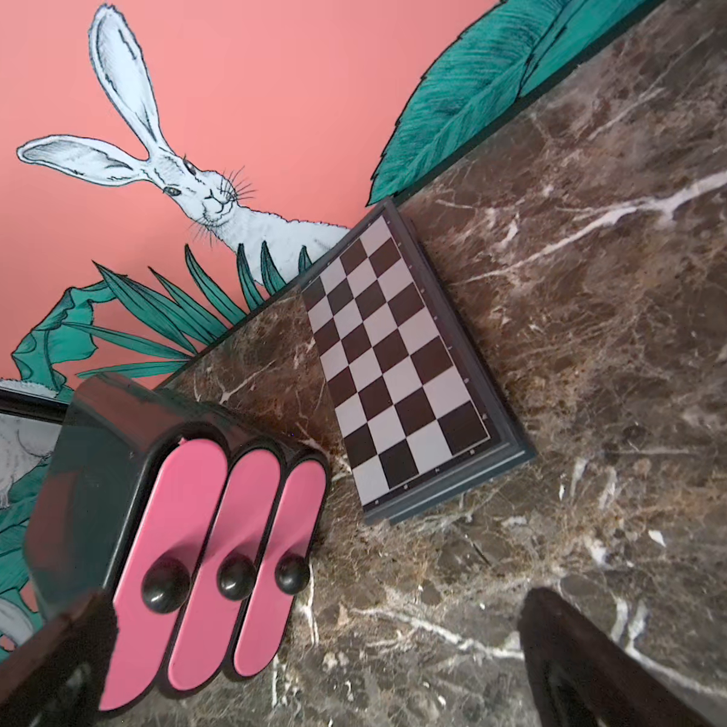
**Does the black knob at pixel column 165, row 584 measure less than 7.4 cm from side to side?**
yes

